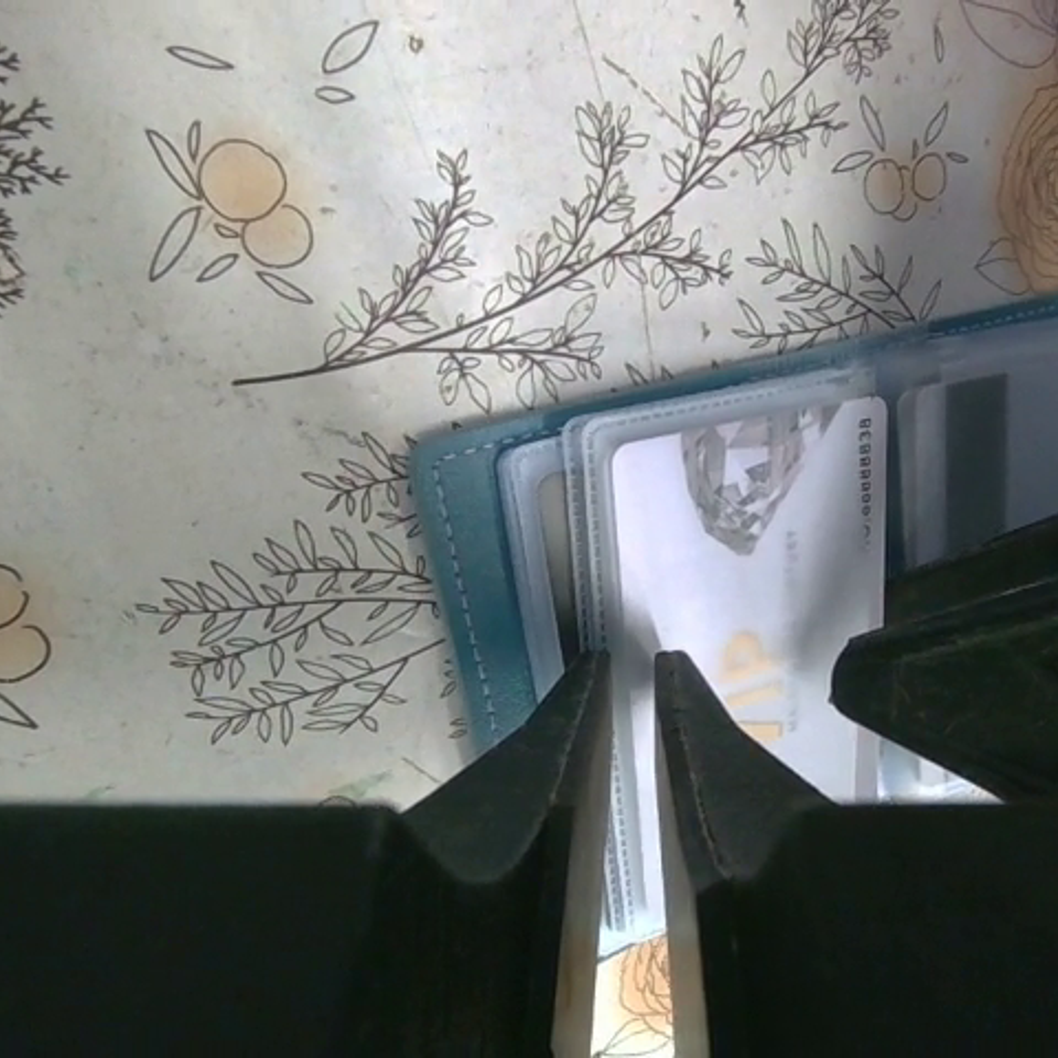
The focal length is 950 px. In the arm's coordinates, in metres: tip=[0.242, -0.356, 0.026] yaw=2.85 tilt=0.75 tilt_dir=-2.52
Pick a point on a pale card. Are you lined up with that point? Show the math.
Pale card: pixel (748, 549)
Going straight down, the gripper lands at: (611, 641)
Gap right in the picture ≈ 0.025 m
Gap up in the picture ≈ 0.013 m
Picture right, in the arm's axes = (cos(yaw), sin(yaw)) = (cos(2.85), sin(2.85)) = (-0.958, 0.287)
Picture up, in the arm's axes = (-sin(yaw), cos(yaw)) = (-0.287, -0.958)
Move = gap right × picture right + gap up × picture up = 0.025 × (-0.958, 0.287) + 0.013 × (-0.287, -0.958) = (-0.028, -0.005) m
Goal = tip + move = (0.242, -0.356) + (-0.028, -0.005) = (0.214, -0.361) m
Length of the move = √((-0.028)² + (-0.005)²) = 0.028 m
Lined up (within 0.02 m)? 0.028 ≥ 0.02, so no
